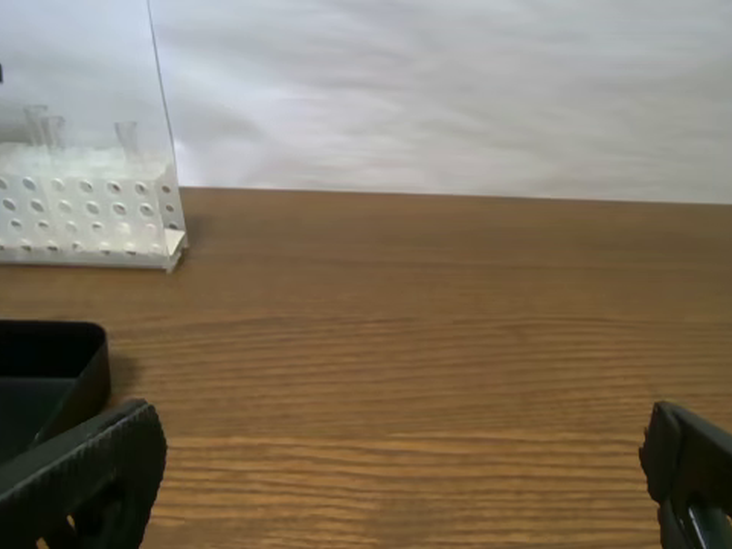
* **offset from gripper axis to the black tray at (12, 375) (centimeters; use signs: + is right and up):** (-26, -14)
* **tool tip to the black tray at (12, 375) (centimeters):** 35
